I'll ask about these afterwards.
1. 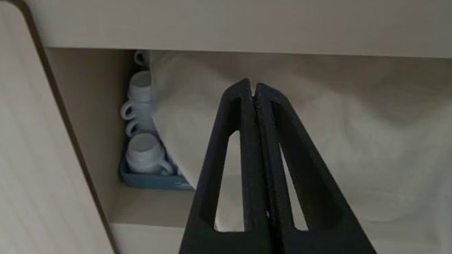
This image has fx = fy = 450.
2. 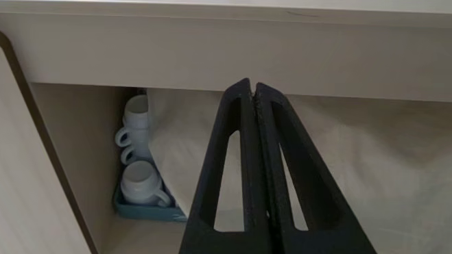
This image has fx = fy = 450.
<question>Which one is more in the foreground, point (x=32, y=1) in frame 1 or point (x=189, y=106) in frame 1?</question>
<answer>point (x=32, y=1) in frame 1</answer>
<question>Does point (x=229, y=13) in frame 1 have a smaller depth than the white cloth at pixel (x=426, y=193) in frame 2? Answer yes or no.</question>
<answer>yes</answer>
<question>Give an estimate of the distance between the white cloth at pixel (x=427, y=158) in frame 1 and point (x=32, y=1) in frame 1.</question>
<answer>62.0cm</answer>
